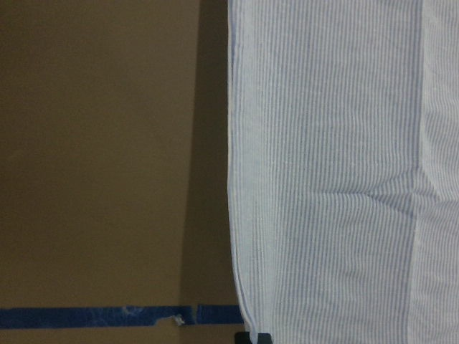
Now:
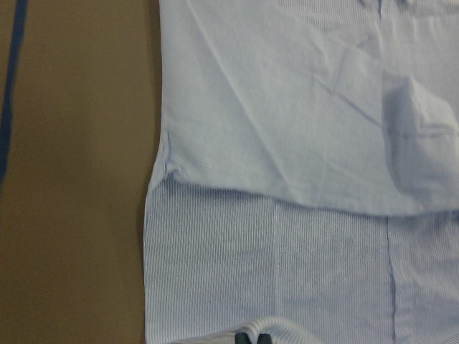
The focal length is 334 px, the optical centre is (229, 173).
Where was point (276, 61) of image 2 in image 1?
out of view
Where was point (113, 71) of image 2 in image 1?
out of view
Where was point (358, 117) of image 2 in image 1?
out of view
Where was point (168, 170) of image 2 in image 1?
out of view
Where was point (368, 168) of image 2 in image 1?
out of view
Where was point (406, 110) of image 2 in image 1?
out of view
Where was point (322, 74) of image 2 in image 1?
out of view
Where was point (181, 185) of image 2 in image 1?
out of view
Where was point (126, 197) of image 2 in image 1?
out of view
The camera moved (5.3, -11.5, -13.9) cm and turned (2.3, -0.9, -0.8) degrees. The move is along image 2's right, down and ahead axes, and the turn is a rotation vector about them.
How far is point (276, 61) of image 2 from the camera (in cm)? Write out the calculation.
In image 1: out of view, so can't triangulate
Depth ≈ 35.1 cm
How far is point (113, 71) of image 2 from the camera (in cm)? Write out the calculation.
In image 1: out of view, so can't triangulate
Depth ≈ 31.7 cm
